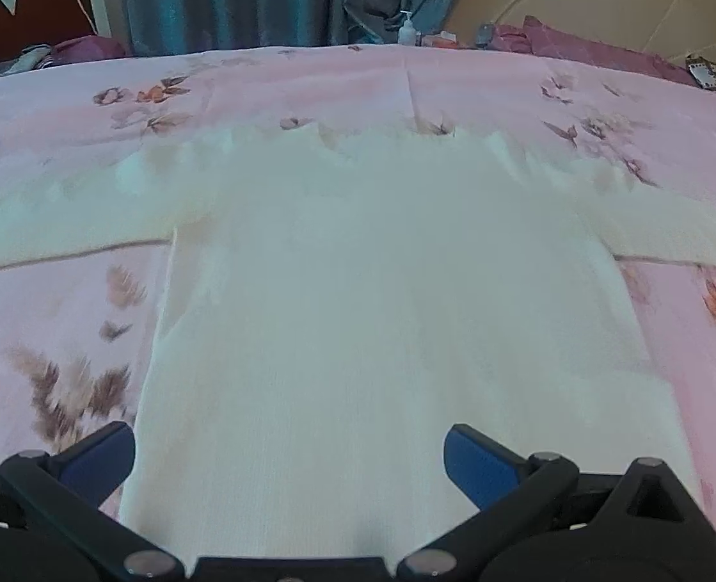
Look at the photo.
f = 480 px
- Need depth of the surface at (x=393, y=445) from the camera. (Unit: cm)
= 26.4
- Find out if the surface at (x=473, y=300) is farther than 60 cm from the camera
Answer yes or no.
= No.
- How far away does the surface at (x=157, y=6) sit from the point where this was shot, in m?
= 1.393
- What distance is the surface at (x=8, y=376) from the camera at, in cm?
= 26.7
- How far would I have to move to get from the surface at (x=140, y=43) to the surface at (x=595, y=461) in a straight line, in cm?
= 187.5
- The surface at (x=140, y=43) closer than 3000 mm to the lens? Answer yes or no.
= Yes.
